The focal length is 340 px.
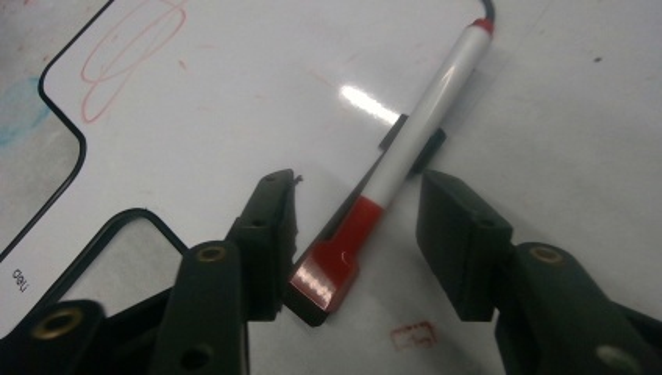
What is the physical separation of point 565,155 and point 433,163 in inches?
1.70

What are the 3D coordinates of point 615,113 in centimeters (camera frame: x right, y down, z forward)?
(9.7, -2.5, 11.4)

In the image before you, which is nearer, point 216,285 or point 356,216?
point 216,285

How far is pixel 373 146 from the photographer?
0.13 m

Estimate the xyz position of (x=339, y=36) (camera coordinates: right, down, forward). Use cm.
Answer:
(0.4, -6.7, 15.0)

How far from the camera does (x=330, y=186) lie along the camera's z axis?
0.419ft

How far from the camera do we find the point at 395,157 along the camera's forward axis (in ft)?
0.40

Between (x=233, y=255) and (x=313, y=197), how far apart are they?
6.1 centimetres

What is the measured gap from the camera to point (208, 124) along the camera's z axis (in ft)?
0.50

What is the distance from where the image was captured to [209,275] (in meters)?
0.06

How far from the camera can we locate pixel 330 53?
14.8 cm

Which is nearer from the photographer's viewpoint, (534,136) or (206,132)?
(534,136)

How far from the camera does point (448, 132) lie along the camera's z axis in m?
0.13

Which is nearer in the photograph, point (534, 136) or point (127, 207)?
point (534, 136)

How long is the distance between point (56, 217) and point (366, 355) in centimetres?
15.4

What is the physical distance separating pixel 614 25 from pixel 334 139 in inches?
4.37

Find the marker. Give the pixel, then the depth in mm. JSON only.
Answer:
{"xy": [430, 110], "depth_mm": 122}

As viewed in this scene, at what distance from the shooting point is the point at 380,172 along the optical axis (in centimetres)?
12.0
